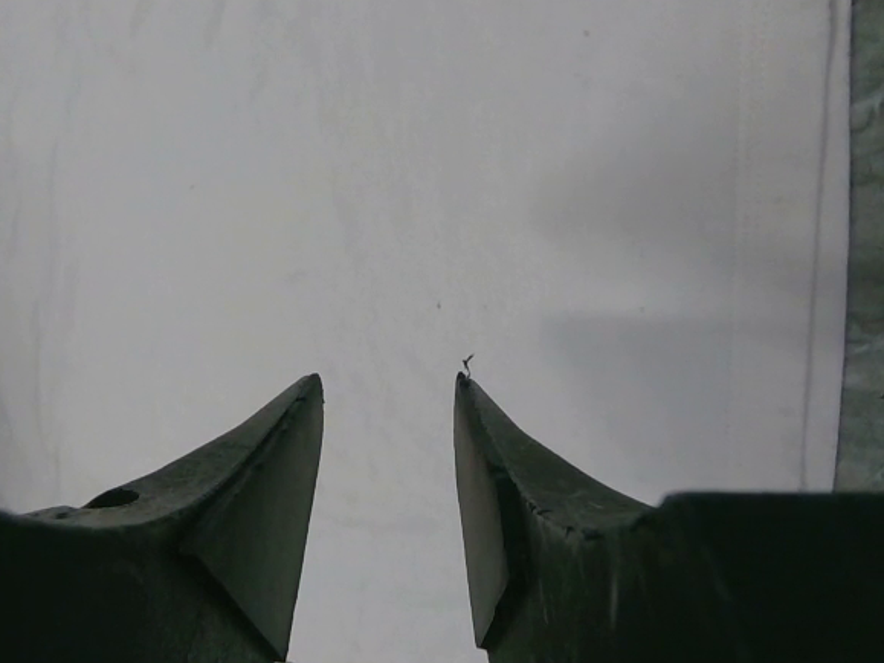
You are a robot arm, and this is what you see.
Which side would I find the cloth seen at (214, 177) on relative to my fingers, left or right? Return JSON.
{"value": "left"}
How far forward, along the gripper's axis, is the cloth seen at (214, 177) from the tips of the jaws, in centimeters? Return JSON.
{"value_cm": 14.1}
